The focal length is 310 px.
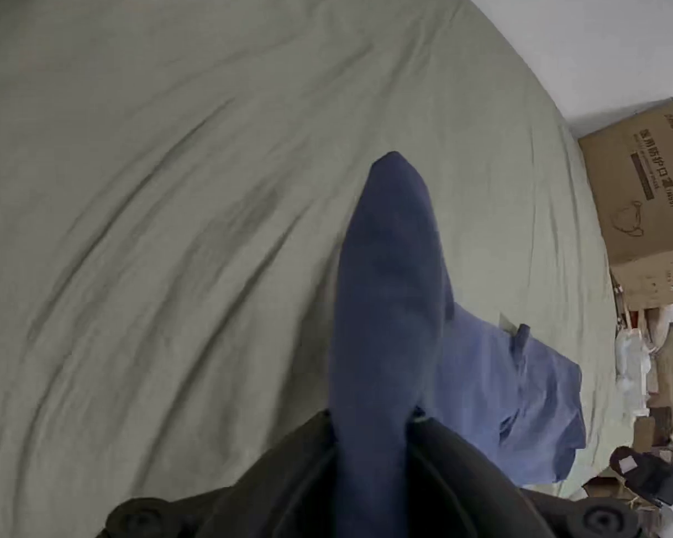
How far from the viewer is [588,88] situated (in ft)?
2.435

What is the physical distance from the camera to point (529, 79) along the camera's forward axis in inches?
27.07

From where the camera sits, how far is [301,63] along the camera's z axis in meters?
0.214

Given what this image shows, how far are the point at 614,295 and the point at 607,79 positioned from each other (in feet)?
2.516

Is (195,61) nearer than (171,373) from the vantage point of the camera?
No

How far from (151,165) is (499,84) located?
1.952ft

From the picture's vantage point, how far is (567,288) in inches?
16.63

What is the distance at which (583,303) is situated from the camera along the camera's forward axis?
468 mm

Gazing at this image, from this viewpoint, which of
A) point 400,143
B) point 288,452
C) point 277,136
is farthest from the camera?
point 400,143

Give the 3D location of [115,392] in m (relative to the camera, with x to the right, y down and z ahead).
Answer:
(-0.104, 0.056, 0.118)

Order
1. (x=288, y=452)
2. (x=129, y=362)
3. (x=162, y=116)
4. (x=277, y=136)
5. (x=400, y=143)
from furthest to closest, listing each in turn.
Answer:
(x=400, y=143) > (x=277, y=136) > (x=162, y=116) > (x=129, y=362) > (x=288, y=452)

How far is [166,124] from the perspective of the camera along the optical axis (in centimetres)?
15.3

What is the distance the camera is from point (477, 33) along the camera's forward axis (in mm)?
514

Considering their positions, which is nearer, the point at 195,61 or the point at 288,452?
the point at 288,452

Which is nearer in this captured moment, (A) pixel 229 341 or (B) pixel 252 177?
(A) pixel 229 341

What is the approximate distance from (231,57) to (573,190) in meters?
0.780

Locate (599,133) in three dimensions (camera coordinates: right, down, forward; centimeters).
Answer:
(101.8, -54.3, 86.3)

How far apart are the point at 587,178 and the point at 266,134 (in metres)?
1.153

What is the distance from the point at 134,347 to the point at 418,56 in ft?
1.311

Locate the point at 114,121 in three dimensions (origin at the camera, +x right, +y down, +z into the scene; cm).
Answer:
(-12.6, -8.1, 13.6)

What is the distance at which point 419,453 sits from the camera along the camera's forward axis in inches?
2.80

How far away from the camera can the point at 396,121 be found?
25.9 centimetres

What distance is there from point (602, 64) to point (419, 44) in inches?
36.22
